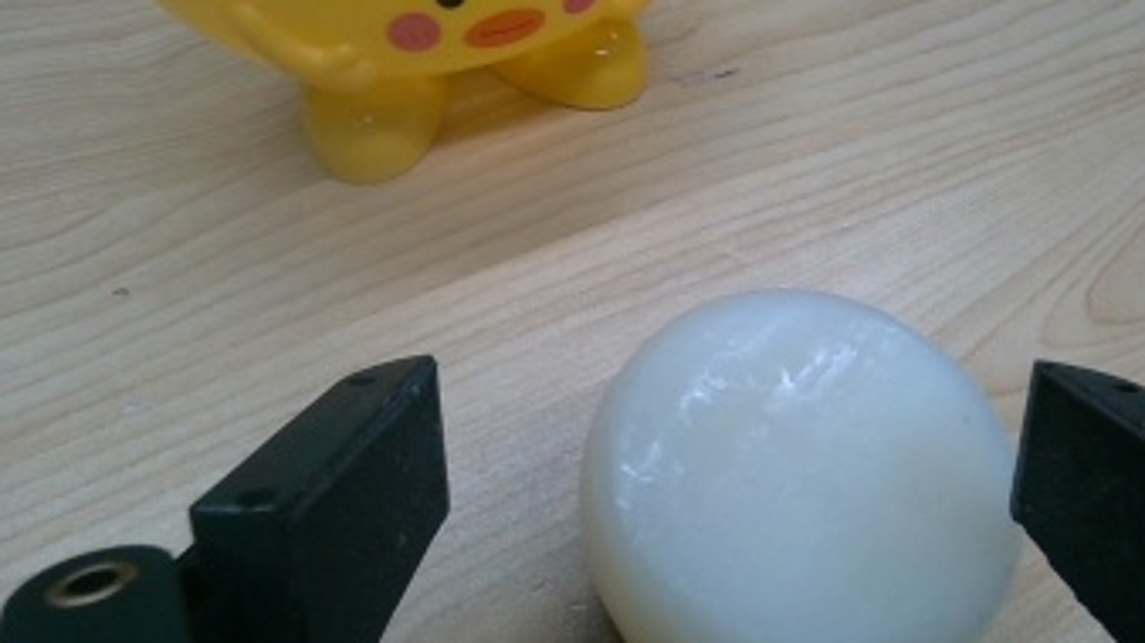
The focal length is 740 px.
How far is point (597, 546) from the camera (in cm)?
10.6
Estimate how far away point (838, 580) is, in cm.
10.1
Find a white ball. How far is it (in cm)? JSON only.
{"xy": [801, 536], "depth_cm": 10.3}
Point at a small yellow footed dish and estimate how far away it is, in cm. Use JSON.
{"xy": [374, 21], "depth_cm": 13.7}
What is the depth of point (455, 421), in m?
0.14
